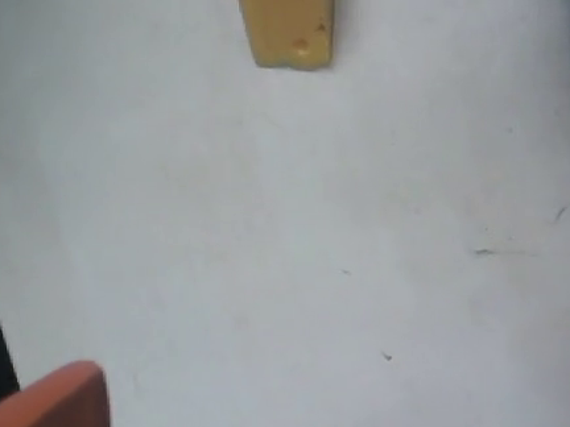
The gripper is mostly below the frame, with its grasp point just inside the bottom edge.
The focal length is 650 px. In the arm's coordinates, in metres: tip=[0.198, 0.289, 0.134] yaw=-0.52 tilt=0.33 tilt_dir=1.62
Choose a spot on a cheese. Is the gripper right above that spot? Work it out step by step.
Cheese: pixel (285, 4)
Spot straight below the gripper: (434, 290)
Error right in the image ≈ -0.059 m
Error up in the image ≈ 0.110 m
Image right, in the arm's axes = (cos(yaw), sin(yaw)) = (cos(-0.52), sin(-0.52)) = (0.868, -0.497)
Image up, in the arm's axes = (-sin(yaw), cos(yaw)) = (0.497, 0.868)
Move = error right × image right + error up × image up = -0.059 × (0.868, -0.497) + 0.110 × (0.497, 0.868) = (0.003, 0.125) m
Goal = tip + move = (0.198, 0.289) + (0.003, 0.125) = (0.201, 0.414) m
Distance to move = √(0.003² + 0.125²) = 0.125 m
Lined up (within 0.02 m)? 0.125 ≥ 0.02, so no
